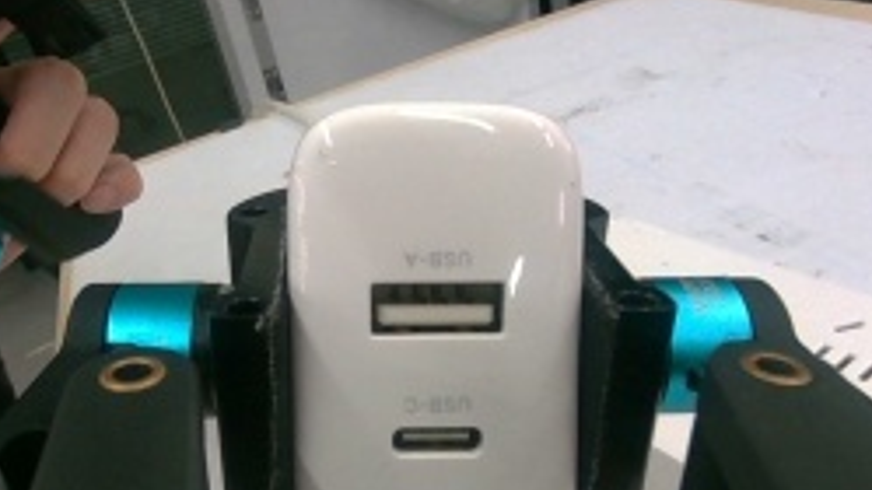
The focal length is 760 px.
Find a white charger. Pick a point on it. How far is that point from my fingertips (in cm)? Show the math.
Where the fingertips would meet: at (409, 337), depth ≈ 11.2 cm
White charger: at (436, 187), depth ≈ 9.0 cm
Forward = object depth − fingertip depth = 9.0 − 11.2 = -2.2 cm
Right of the fingertips ≈ 0.1 cm
Down from the fingertips ≈ -1.9 cm
Distance = √(forward² + right² + down²) = √((-2.2)² + 0.1² + (-1.9)²) = 2.9 cm
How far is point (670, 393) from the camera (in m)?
0.09
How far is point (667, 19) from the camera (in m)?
0.57
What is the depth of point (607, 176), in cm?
38.1
